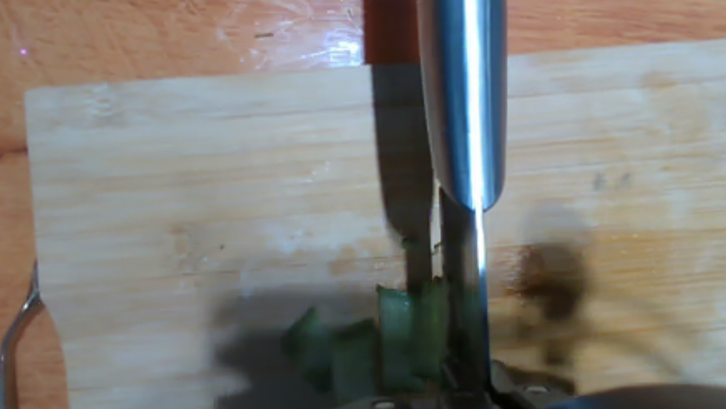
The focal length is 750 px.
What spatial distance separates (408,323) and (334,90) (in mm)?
92

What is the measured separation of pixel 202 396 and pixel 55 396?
61mm

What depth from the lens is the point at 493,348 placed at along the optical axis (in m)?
0.292

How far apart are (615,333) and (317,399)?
4.61 inches

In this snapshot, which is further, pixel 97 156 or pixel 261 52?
pixel 261 52

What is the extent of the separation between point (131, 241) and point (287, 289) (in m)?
0.061

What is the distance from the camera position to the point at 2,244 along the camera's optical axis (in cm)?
29.1

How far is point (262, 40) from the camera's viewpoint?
0.300m

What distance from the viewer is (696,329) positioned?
0.976 feet

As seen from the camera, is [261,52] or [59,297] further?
[261,52]

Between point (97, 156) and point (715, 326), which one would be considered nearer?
point (97, 156)

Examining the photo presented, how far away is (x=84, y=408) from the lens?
280 millimetres

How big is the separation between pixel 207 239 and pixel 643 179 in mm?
169

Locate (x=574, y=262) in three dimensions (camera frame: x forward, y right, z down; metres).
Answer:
(0.294, 0.082, 0.023)

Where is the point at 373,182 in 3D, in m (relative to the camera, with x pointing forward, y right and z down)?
(0.287, 0.004, -0.008)

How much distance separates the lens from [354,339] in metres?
0.283

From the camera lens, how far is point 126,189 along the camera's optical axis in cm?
27.9

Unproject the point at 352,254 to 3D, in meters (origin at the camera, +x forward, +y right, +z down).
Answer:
(0.286, -0.004, 0.019)

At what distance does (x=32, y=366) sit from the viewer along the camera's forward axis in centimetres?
29.2

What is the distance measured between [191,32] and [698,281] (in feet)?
0.726

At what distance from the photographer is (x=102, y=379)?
0.917 ft
